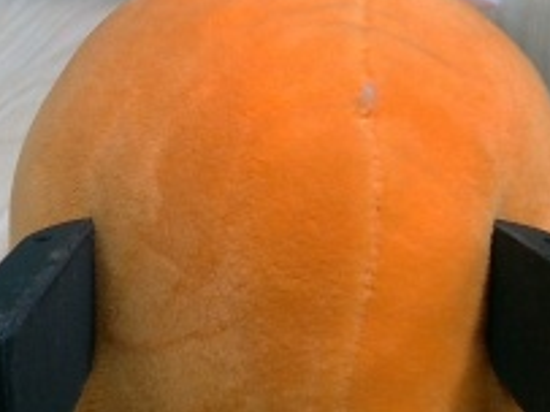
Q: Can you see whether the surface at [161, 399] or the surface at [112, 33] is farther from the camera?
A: surface at [112, 33]
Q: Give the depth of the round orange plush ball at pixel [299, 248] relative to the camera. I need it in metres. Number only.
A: 0.077
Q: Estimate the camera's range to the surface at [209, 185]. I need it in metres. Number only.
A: 0.080
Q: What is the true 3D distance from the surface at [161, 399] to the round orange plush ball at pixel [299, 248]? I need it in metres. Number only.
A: 0.029
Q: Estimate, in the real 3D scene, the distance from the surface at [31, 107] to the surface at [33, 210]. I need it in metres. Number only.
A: 0.141
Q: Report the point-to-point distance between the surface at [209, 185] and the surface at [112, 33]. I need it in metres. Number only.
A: 0.042
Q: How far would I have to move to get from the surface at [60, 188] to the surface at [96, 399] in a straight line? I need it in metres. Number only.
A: 0.033
